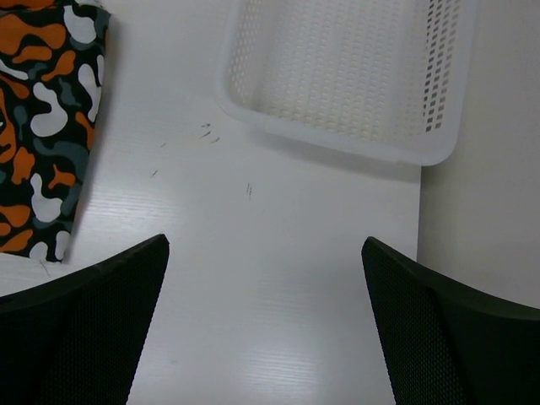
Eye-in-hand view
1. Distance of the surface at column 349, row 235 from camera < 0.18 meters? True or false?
false
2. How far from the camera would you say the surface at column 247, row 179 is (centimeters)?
42.3 centimeters
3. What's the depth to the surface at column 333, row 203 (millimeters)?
434 millimeters
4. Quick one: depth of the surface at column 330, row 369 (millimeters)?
414 millimeters
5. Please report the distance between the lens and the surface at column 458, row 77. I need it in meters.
0.385 meters
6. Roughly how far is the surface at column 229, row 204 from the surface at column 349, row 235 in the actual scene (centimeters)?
16.0 centimeters
